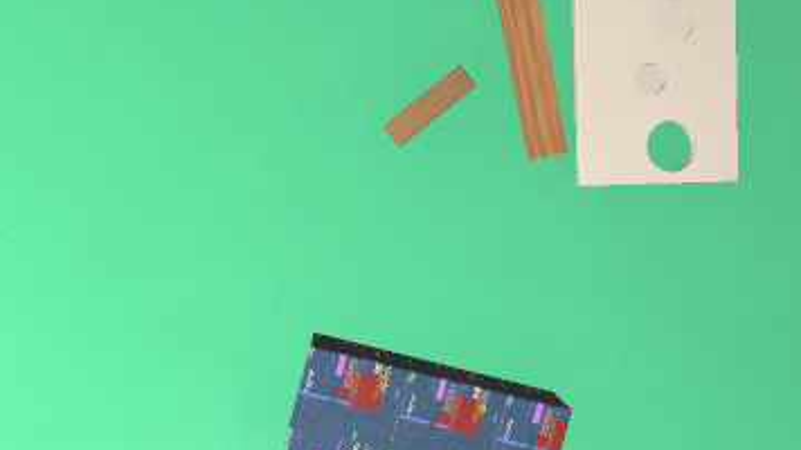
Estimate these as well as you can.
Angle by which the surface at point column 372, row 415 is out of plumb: 90 deg
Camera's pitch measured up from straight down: 4 deg
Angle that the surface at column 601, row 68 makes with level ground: 0 deg
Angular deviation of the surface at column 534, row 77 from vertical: 90 deg
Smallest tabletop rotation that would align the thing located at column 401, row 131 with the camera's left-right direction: 39 deg
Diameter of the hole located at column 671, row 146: 2.9 cm
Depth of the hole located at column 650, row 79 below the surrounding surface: 0.7 cm
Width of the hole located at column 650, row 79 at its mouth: 1.8 cm
